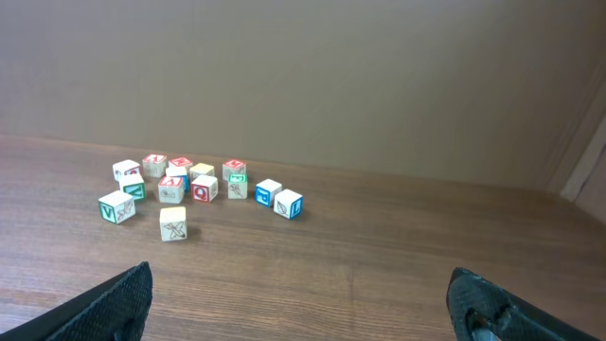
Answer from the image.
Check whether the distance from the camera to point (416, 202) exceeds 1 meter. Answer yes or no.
no

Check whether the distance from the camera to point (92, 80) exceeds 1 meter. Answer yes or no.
no

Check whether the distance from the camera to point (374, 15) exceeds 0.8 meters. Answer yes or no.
no

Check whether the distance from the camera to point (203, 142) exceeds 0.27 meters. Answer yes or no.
yes

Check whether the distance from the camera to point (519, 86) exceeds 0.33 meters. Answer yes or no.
yes

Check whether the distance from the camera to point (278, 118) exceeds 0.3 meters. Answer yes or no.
yes

